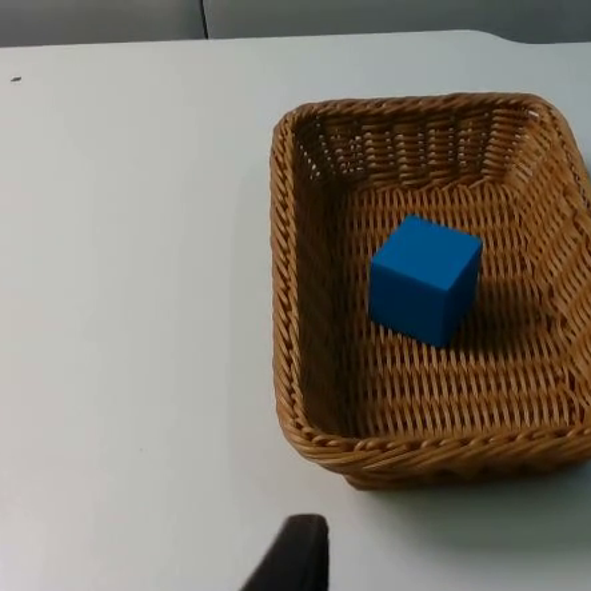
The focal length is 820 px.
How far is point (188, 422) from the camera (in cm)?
47.9
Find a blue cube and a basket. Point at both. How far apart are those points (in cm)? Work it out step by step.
Blue cube: at (423, 274), depth ≈ 46.8 cm
Basket: at (551, 379), depth ≈ 48.6 cm
Difference in the image plane ≈ 9.9 cm
Depth difference = 48.6 - 46.8 = 1.8 cm
Straight-line distance = √(difference in the image plane² + depth difference²) = √(9.9² + 1.8²) = 10.1 cm
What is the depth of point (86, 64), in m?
0.732
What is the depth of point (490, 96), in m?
0.580
